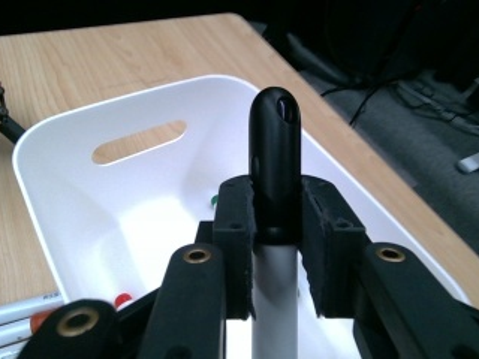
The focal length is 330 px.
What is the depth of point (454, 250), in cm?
39.5
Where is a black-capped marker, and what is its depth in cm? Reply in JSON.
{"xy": [274, 150], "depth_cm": 9.7}
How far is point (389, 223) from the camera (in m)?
0.213
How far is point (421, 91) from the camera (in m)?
1.915
